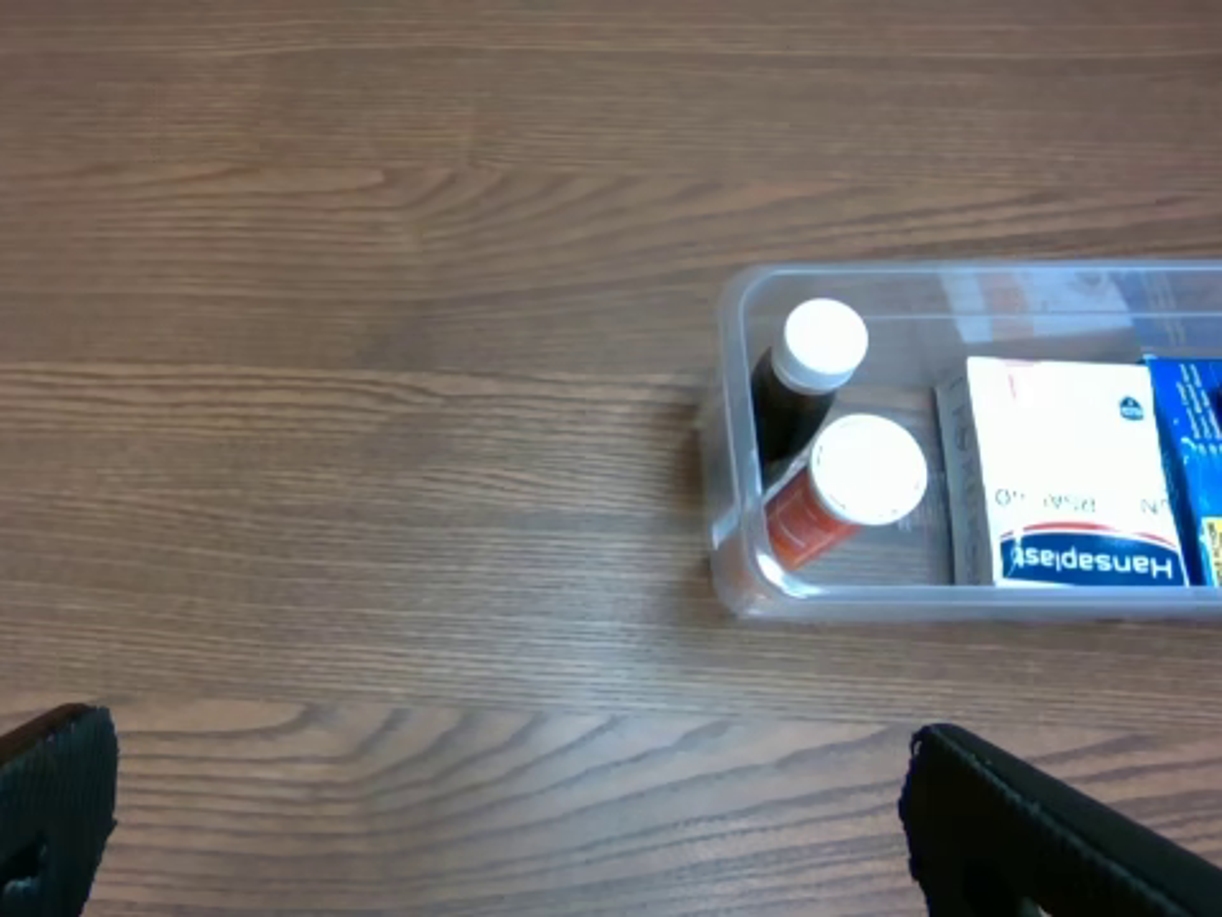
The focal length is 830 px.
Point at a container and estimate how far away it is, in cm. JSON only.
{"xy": [1067, 309], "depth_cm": 34.3}
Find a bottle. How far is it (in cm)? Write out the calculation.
Position in the image: (856, 487)
Edges: (817, 438), (860, 528)
Span in pixels = sqrt((860 - 817)^2 + (528 - 438)^2) = 100 px
Actual span: about 2.9 cm
Depth = focal length * actual span / span in pixels = 830 * 2.9 / 100 = 24.1 cm
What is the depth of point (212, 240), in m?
0.439
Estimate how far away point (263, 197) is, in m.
0.449
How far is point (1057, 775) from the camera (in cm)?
35.0
